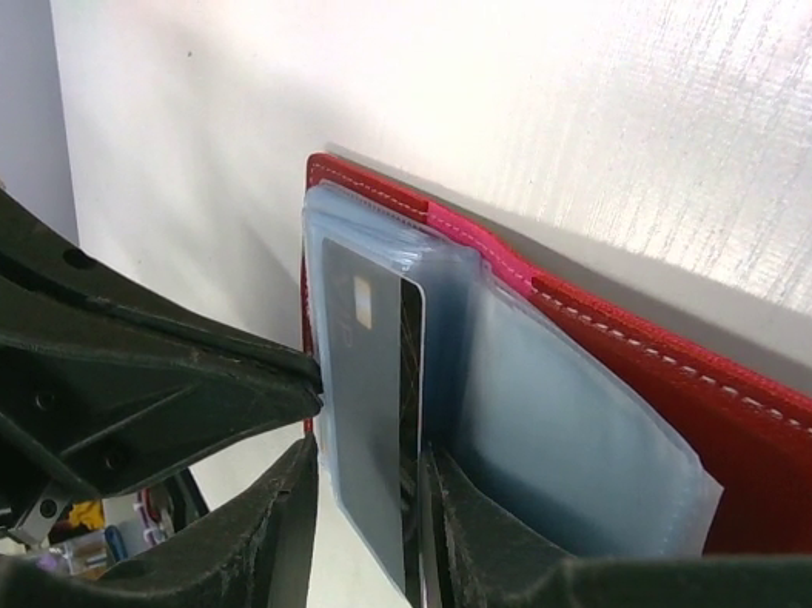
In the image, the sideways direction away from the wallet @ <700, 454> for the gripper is left.
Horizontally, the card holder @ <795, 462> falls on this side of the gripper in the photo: right
